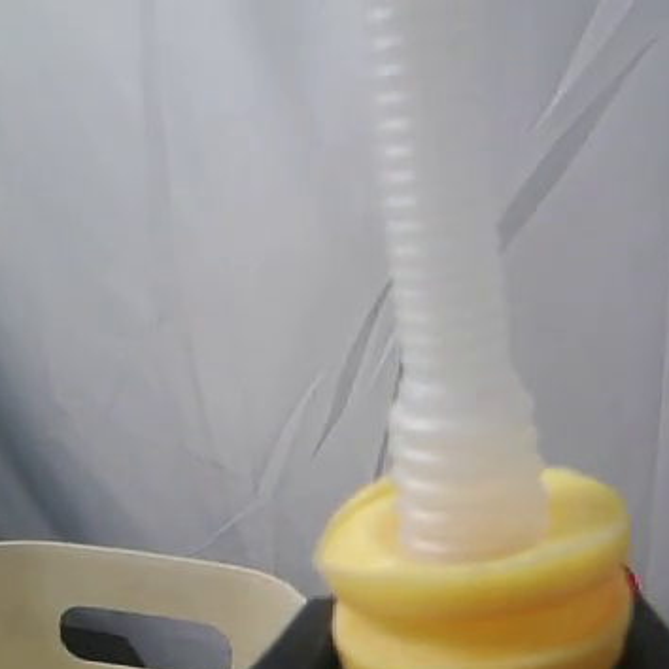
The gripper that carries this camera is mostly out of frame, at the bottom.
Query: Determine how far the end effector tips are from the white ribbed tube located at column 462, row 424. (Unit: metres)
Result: Roughly 0.042 m.
